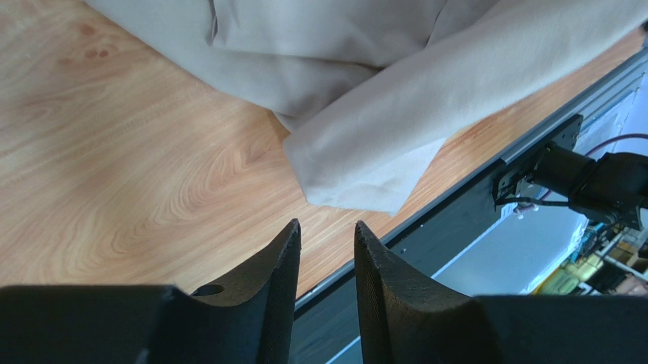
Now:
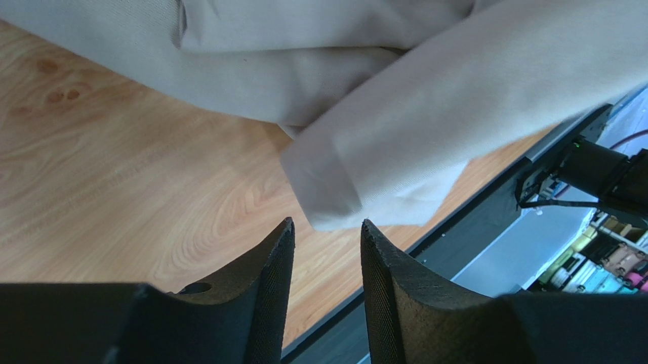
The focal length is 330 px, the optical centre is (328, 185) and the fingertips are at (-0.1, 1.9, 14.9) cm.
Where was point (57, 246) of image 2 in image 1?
[79, 178]
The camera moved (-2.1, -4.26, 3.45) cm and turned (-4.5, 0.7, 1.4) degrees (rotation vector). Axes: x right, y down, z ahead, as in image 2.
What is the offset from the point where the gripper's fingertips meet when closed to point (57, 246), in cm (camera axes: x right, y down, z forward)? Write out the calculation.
Same point in image 1: (79, 178)
Lens distortion: small
With the camera's turn undone = (79, 178) rotated by (4.5, -0.7, -1.4) degrees = (71, 158)
Parallax in y = 158 - 246 = -88 px
Pixels from centre = 158 - 185 = -27 px
Depth = (focal length * move down - pixels from centre * move ahead) / parallax = (330 * (-4.26) - (-27) * 3.45) / (-88) = (-1405.8 - (-93.15)) / (-88) = -1312.65 / (-88) = 14.9 cm
Right of the camera ~ -12.4 cm
Down from the camera ~ 2.8 cm
From the fingertips = (right, down, depth) - fingertips = (-12.4, 2.8, 14.9) - (-0.1, 1.9, 14.9) = (-12.3, 0.9, 0.0) cm
Between the fingers? no
